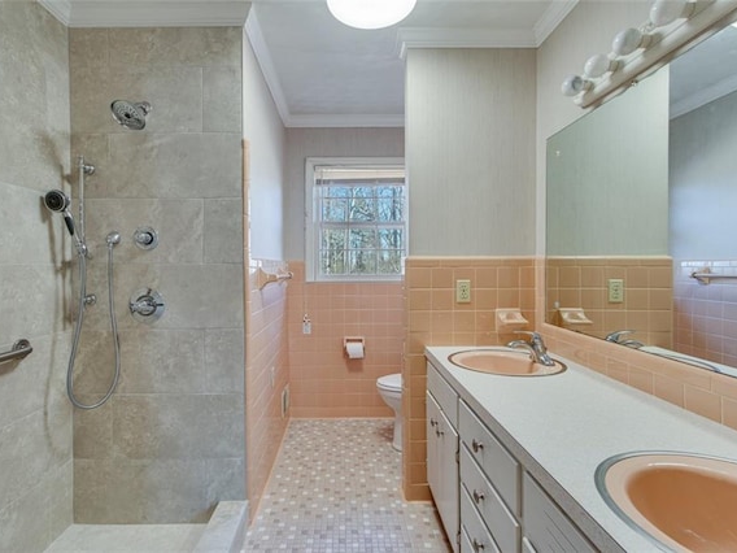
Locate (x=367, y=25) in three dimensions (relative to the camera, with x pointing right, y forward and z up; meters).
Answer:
(-0.01, 1.56, 1.04)

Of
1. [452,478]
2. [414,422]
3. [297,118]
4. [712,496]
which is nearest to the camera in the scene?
[712,496]

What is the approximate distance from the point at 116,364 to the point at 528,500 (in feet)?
5.64

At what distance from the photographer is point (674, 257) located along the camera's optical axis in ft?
3.81

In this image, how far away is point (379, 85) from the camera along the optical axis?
2.47 m

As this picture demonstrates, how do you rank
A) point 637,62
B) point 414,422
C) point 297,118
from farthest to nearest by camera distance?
point 297,118, point 414,422, point 637,62

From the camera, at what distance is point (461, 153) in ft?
6.48

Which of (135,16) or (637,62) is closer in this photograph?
(637,62)

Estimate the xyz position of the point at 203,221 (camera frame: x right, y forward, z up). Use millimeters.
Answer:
(-756, 1686, 251)

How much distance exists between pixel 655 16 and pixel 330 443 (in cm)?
267

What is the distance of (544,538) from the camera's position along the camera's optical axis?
0.82 m

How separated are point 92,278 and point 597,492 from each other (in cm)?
197

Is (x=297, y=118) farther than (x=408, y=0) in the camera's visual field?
Yes

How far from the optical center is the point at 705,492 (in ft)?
2.56

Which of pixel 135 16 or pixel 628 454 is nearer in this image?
pixel 628 454

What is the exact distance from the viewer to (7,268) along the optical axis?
4.40 feet

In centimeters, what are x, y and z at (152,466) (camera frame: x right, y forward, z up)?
(-100, 170, -88)

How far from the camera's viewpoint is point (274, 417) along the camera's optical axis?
7.76 ft

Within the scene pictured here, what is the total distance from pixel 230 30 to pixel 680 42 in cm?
167

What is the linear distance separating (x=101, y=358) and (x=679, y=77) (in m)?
2.41

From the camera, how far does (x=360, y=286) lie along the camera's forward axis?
3.05 metres

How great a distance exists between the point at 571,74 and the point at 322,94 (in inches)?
61.6

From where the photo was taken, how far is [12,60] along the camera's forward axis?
4.46ft
